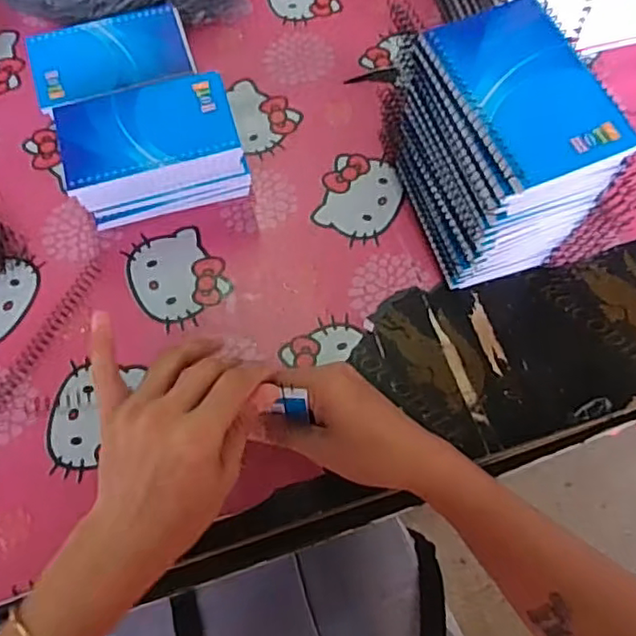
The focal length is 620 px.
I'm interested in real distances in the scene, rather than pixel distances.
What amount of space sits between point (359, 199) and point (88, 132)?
0.747 ft

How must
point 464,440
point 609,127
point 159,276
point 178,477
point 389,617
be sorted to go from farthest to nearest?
point 389,617 > point 159,276 > point 464,440 > point 609,127 > point 178,477

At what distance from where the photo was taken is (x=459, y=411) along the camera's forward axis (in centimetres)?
47.5

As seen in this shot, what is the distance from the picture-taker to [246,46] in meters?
0.60

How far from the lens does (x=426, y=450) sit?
409 mm

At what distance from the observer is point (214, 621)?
601mm

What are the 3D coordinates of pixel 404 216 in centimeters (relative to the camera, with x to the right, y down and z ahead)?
(7.5, -8.8, 53.3)

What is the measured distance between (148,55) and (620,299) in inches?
18.09

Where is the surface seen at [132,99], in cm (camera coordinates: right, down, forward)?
(-14.8, -17.4, 48.8)

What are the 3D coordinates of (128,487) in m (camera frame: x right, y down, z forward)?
(-0.106, 0.094, 0.345)

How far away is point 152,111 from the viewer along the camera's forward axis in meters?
0.48

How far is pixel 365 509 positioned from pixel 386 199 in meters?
0.26

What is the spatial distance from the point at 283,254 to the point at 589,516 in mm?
1126

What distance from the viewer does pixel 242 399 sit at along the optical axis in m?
0.36

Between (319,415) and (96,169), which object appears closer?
(319,415)

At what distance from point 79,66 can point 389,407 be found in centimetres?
40.2

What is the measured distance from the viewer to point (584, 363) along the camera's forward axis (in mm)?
494

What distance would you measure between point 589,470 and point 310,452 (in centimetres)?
113.5

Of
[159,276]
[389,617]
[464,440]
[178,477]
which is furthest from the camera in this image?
[389,617]

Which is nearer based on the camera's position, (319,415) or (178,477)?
(178,477)

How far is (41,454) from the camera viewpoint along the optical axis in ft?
1.52

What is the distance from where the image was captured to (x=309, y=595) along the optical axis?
23.36 inches

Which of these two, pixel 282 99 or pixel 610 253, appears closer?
pixel 610 253
